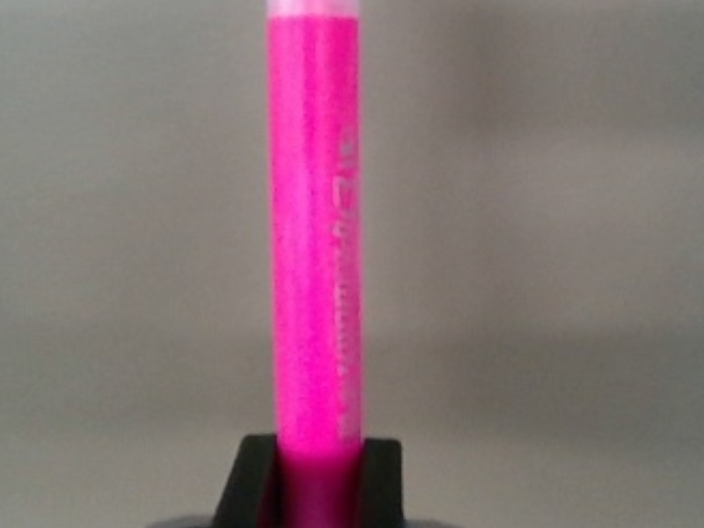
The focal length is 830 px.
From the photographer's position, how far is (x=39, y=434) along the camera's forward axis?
0.781 ft

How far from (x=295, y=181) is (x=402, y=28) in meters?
0.066

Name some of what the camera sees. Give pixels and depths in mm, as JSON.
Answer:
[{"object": "pen", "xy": [312, 207], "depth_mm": 137}]

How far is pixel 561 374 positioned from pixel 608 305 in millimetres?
22

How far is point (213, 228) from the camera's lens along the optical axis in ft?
0.686

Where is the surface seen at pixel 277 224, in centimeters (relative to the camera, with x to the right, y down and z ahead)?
(-1.2, -0.7, 14.2)

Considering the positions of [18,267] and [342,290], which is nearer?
[342,290]

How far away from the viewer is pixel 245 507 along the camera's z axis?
137 millimetres

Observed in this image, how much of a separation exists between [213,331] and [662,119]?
4.85 inches

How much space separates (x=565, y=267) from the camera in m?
0.203

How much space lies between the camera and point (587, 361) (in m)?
0.212

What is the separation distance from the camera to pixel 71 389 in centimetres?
23.1

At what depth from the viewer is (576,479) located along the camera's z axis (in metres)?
0.225

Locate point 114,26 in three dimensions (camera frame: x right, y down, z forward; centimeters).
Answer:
(-5.6, -5.6, 19.3)

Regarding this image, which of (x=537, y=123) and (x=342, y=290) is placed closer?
(x=342, y=290)

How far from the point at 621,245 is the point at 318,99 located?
100 millimetres

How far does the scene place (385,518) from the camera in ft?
0.437

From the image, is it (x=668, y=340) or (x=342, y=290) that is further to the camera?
(x=668, y=340)
